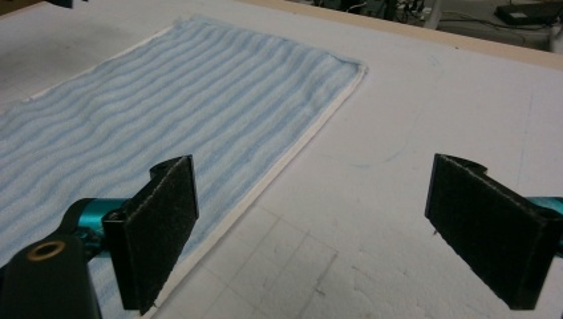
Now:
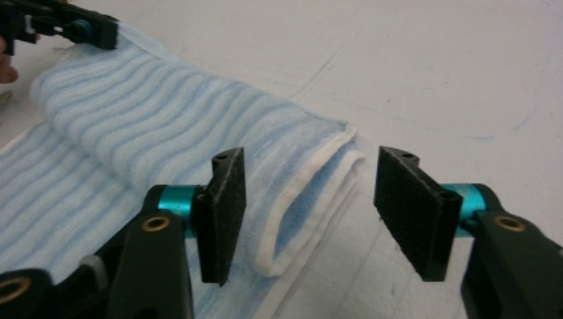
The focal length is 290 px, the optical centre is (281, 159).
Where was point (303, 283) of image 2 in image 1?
[194, 277]
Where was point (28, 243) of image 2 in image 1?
out of view
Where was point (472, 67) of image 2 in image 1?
[368, 108]
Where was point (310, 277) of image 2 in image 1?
[200, 271]
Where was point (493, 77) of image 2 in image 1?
[382, 118]
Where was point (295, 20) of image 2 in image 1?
[238, 54]
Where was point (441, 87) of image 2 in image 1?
[341, 122]
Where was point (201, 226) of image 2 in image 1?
on the gripper
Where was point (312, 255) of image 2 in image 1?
[207, 254]
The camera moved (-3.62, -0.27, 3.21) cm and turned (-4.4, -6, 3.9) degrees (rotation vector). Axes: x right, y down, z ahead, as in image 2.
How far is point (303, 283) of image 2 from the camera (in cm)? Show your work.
Same point in image 1: (194, 277)
Lens distortion: small
Without the rotation = (194, 277) rotated by (4.4, 6, -3.9) degrees = (235, 254)
Disparity in x = 235 - 303 = -68 px
Pixels from centre = 235 - 281 = -46 px
Depth = (focal length · move right - pixels from centre · move ahead) / disparity = (290 · (-3.62) - (-46) · 3.21) / (-68) = (-1049.8 - (-147.66)) / (-68) = -902.14 / (-68) = 13.3 cm
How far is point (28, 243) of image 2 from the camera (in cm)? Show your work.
Same point in image 1: out of view, so can't triangulate
Estimated depth ≈ 17.5 cm
